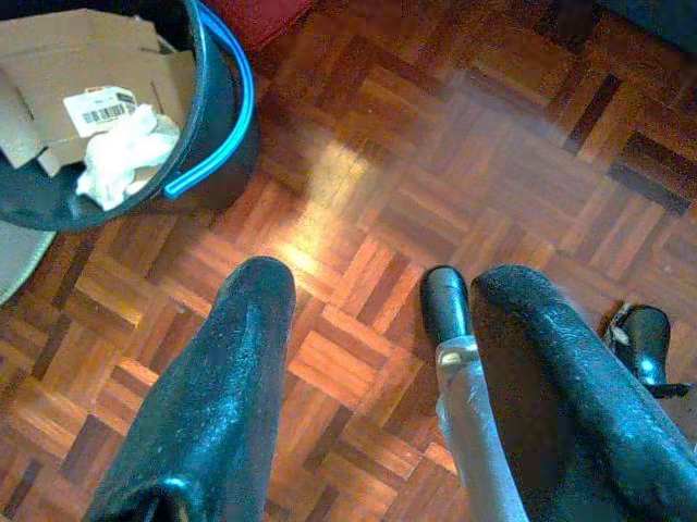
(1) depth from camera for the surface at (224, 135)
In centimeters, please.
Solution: 46.3 cm from the camera.
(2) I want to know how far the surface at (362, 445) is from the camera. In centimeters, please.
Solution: 68.2 cm, roughly.
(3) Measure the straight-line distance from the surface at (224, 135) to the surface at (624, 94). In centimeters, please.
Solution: Approximately 56.6 cm.
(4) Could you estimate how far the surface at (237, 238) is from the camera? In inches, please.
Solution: Close to 27.1 in.
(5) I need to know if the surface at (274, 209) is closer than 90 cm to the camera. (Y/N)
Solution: Y.
